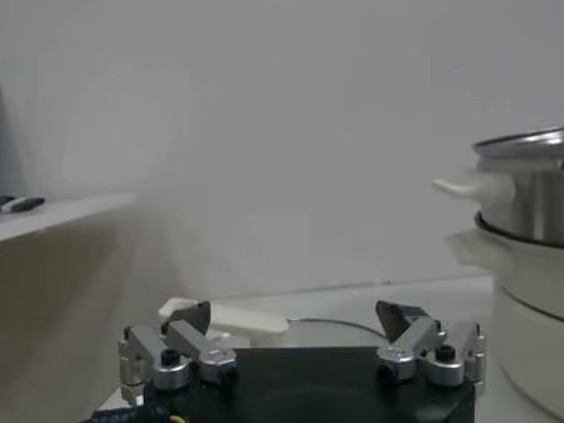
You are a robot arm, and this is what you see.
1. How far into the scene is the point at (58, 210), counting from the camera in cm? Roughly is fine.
Looking through the camera, the point at (58, 210) is about 54 cm away.
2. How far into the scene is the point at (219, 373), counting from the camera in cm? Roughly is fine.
Looking through the camera, the point at (219, 373) is about 16 cm away.
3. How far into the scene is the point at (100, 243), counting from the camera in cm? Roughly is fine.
Looking through the camera, the point at (100, 243) is about 76 cm away.
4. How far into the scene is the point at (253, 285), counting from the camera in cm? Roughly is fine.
Looking through the camera, the point at (253, 285) is about 74 cm away.
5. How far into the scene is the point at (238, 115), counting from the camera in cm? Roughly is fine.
Looking through the camera, the point at (238, 115) is about 68 cm away.
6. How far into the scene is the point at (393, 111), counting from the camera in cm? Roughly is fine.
Looking through the camera, the point at (393, 111) is about 65 cm away.
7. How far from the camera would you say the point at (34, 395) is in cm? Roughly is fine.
The distance from the camera to the point at (34, 395) is 85 cm.
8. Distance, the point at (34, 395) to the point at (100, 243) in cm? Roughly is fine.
The point at (100, 243) lies at a distance from the point at (34, 395) of about 39 cm.
